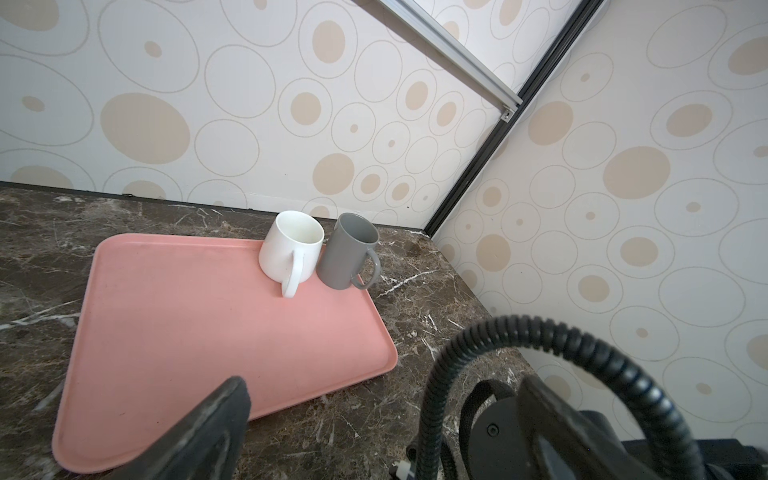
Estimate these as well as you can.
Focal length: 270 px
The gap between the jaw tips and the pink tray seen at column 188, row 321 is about 34.5 cm.
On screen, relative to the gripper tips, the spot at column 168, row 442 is lower.
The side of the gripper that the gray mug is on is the left.
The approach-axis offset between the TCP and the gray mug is 33.5 cm.
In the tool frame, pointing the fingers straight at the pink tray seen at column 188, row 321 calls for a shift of 23.9 cm to the left and 14.9 cm down.
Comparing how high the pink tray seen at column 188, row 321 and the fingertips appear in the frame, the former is higher.
